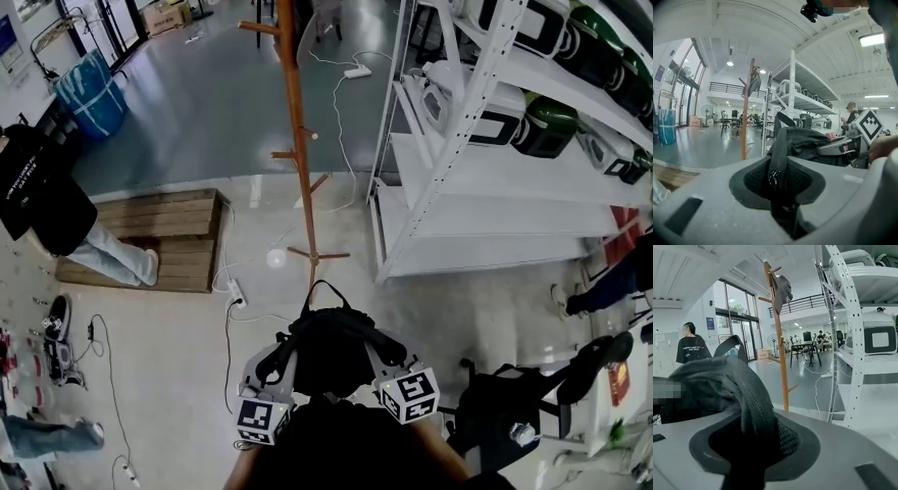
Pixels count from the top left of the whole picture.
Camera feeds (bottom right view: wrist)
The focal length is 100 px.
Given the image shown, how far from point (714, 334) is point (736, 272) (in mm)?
3360

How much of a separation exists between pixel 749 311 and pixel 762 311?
1.218 metres

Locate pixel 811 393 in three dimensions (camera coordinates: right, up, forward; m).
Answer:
(0.629, -0.445, 1.676)

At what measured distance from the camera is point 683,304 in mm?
1702

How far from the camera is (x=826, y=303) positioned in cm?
82.6

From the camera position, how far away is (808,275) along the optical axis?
13.972 feet

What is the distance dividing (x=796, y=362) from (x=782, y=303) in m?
3.392

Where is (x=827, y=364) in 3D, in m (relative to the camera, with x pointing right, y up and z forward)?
(1.691, 0.085, 3.075)

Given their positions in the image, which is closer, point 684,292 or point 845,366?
point 684,292

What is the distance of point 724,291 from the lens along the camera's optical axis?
10.915 ft

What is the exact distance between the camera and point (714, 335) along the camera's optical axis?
2.898 metres

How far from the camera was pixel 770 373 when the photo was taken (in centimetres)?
306.4

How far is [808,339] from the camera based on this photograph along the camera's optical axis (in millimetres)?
4557

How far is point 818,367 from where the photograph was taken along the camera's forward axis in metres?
2.940

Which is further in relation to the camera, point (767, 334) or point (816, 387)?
point (767, 334)

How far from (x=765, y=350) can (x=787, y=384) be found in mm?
5092

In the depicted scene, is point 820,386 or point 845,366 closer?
point 820,386
